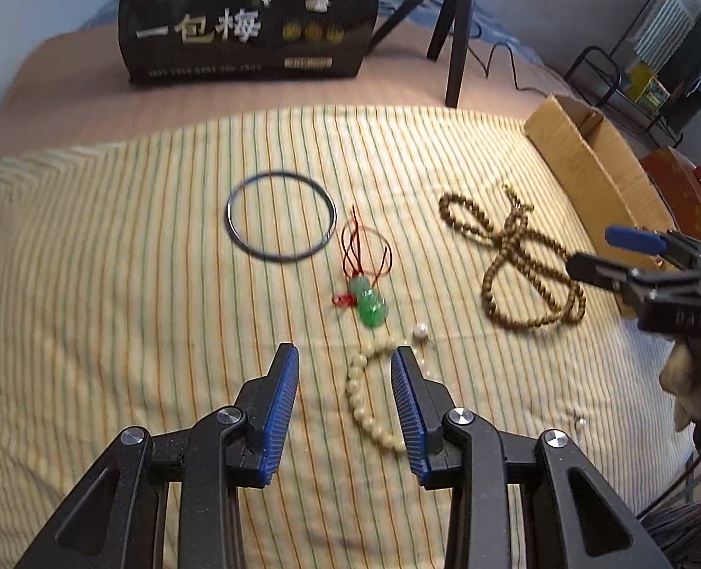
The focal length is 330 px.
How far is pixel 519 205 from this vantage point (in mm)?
260

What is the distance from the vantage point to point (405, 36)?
374 millimetres

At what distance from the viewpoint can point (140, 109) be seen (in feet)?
0.69

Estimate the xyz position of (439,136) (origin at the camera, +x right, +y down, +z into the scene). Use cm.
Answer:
(8.3, -13.5, 27.1)

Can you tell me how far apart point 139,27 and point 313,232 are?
0.24 metres

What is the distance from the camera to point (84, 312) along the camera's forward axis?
143 millimetres

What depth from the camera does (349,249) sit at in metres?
0.20

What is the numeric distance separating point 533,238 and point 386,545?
0.26 m

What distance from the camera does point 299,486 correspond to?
0.473 ft

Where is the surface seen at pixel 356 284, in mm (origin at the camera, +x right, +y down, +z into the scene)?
(3, 0, 192)

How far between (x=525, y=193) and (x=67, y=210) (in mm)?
383

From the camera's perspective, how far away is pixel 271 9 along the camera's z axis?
20.1 centimetres

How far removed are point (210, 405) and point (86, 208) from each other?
0.516 feet

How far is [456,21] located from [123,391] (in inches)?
16.34

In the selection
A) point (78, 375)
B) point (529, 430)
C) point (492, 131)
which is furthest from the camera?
point (492, 131)

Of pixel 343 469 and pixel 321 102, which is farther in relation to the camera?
pixel 321 102

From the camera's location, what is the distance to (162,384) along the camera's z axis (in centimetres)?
14.5

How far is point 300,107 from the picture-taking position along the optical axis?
9.49 inches

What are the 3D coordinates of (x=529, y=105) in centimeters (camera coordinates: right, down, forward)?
(26.8, -26.0, 37.6)

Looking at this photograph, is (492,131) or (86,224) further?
(492,131)

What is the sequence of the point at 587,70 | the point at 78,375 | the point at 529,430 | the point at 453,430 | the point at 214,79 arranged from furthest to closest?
the point at 587,70
the point at 214,79
the point at 529,430
the point at 78,375
the point at 453,430

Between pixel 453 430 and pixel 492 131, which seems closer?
pixel 453 430

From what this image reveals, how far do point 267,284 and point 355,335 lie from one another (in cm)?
5.7
